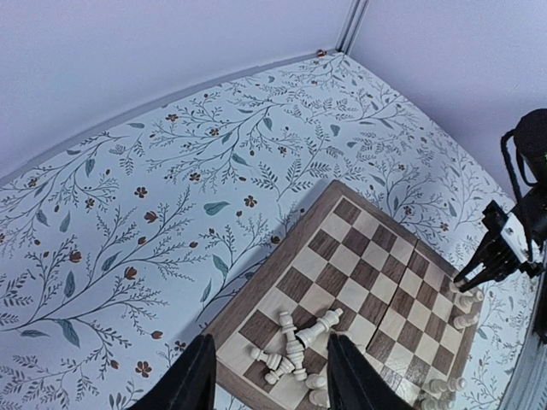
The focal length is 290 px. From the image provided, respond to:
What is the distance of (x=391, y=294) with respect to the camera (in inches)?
12.14

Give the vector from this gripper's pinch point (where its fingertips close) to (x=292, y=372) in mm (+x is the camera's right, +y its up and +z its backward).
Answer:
(20, -111, -150)

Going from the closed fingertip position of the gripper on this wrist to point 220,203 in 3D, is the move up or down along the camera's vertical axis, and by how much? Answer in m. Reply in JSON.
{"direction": "up", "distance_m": 0.048}

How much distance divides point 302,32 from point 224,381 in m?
0.67

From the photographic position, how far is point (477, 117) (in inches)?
21.18

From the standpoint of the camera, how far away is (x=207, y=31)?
0.43m

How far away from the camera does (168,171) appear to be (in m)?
0.37

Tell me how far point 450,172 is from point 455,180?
21 mm

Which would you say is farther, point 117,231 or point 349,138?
point 349,138

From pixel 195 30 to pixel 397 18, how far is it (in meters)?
0.49

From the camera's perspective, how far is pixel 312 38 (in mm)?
630

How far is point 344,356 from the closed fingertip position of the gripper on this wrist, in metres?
0.03

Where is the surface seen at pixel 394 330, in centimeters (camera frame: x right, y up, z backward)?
(13.7, -14.5, -28.3)

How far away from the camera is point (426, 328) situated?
0.29 m

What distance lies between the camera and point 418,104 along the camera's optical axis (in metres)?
0.65

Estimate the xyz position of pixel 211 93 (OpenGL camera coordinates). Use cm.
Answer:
(-10.4, 18.7, -47.8)

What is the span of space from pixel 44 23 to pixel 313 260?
1.434 feet

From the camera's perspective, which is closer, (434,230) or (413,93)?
(434,230)

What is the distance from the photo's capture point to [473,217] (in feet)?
1.46

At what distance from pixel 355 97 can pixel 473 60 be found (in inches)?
11.77

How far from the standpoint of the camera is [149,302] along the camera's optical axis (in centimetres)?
27.7

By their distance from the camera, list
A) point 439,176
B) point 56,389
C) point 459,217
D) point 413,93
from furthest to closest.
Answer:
1. point 413,93
2. point 439,176
3. point 459,217
4. point 56,389

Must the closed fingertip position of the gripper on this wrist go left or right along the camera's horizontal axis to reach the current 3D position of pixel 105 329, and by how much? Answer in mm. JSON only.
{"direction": "left", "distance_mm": 173}

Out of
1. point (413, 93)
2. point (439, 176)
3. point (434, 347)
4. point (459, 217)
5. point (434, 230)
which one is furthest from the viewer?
point (413, 93)

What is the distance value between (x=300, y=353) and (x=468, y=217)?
400 millimetres

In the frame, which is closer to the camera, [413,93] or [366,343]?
[366,343]

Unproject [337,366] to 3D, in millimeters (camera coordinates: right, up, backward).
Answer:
(22, -54, -84)
